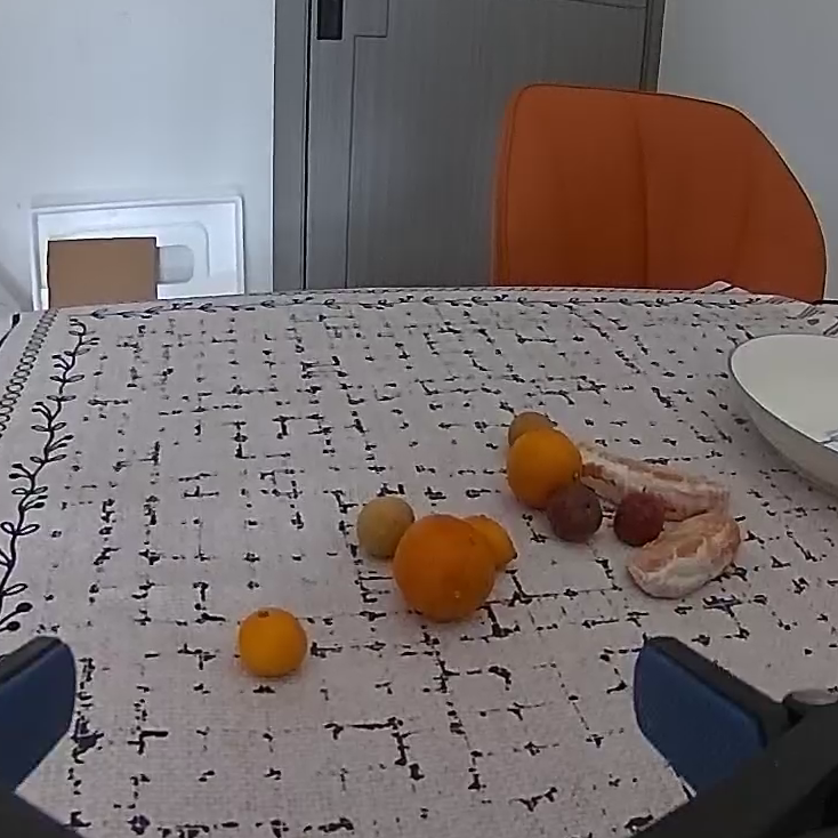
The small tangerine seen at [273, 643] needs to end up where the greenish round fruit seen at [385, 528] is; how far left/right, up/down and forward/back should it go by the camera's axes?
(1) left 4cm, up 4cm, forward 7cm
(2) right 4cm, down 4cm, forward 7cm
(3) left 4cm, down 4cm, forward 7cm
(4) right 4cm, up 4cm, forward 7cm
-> 4
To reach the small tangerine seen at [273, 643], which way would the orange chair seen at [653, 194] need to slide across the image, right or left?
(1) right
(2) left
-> 2
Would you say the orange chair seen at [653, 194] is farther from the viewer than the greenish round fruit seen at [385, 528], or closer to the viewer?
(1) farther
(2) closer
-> 1
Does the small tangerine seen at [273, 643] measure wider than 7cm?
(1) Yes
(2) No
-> 2
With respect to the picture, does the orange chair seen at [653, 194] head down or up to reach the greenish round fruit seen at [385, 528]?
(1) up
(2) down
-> 2
